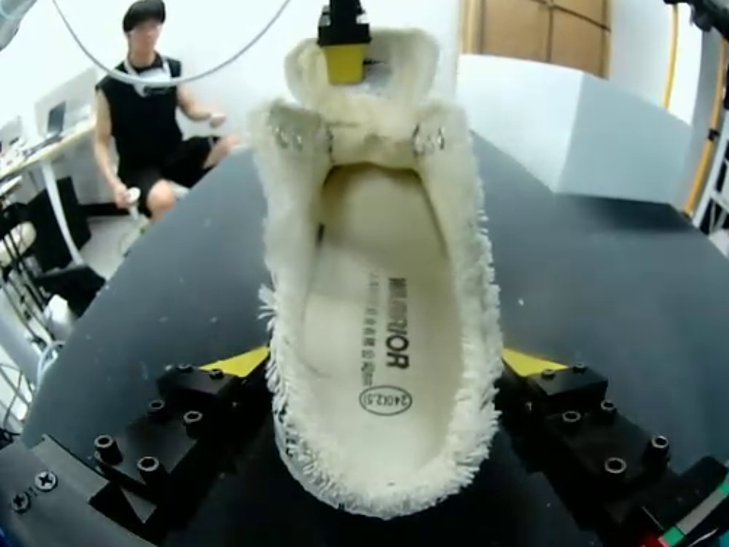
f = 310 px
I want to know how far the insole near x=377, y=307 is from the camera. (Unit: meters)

0.131 meters

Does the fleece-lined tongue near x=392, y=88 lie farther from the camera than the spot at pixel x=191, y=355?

yes

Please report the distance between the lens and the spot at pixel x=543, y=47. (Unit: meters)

0.927 meters

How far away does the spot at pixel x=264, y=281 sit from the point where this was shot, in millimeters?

177 millimeters

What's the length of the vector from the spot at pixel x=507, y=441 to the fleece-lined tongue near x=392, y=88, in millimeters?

190 millimeters

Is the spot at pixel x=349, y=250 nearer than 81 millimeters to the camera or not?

no

